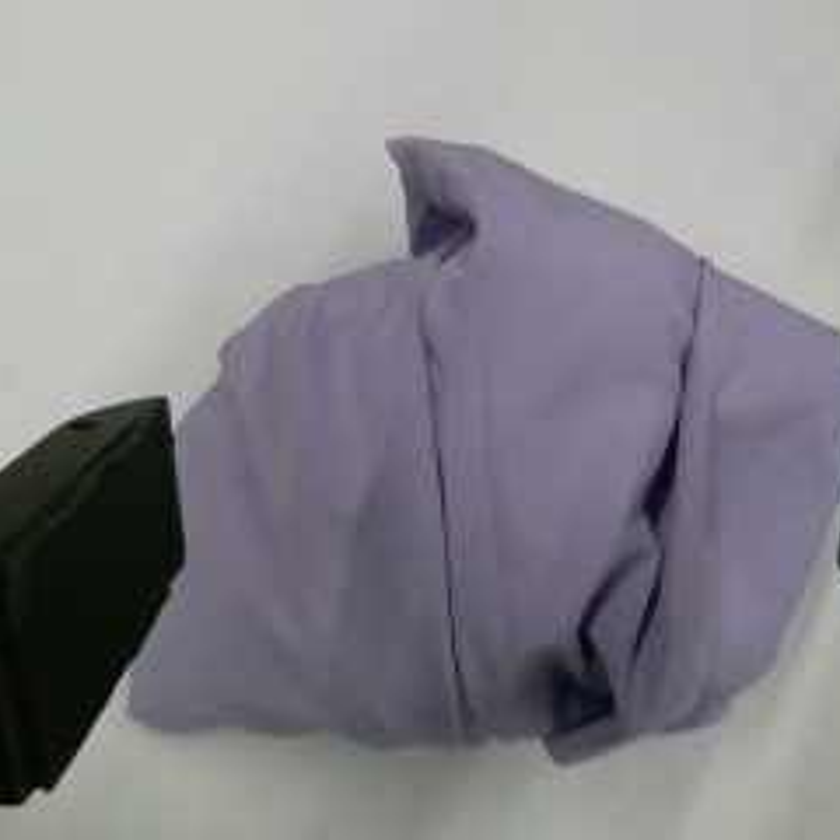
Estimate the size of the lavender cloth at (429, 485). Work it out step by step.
True size ~ 13.4 cm
Opposite edges: (210, 391), (779, 635)
Size in the image = sqrt((779 - 210)**2 + (635 - 391)**2) = 619 px
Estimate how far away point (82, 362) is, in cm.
21.7
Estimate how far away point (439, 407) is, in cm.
13.4
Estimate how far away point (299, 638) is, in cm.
13.9
